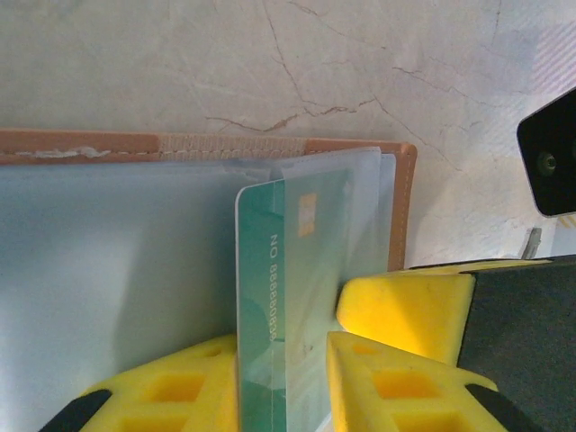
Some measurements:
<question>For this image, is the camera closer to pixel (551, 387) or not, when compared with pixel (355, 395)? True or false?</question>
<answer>False.</answer>
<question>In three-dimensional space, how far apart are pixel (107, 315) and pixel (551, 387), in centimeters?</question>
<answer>Roughly 10.5 centimetres.</answer>
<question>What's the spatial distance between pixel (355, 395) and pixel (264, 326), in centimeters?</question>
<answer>Roughly 3.2 centimetres.</answer>
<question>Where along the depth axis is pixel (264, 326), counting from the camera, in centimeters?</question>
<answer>Roughly 8.8 centimetres.</answer>
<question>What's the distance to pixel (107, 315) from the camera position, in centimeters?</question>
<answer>Roughly 6.8 centimetres.</answer>
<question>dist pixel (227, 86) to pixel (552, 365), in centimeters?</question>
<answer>Roughly 10.5 centimetres.</answer>
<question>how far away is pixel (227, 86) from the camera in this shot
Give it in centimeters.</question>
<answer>Roughly 8.3 centimetres.</answer>
